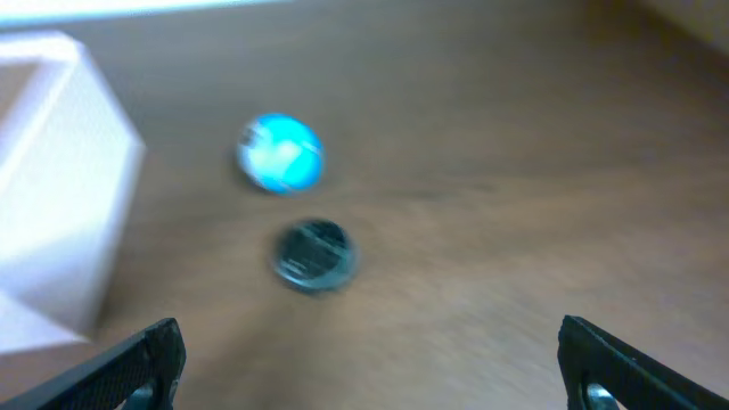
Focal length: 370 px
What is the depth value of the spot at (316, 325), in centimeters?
That's 23.8 cm.
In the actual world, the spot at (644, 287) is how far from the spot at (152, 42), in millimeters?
The distance is about 575 mm.
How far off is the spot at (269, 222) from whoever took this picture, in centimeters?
About 28.9 cm from the camera.
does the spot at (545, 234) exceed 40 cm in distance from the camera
No
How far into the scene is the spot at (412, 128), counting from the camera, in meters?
Roughly 0.362 m.
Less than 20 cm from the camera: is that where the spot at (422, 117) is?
No
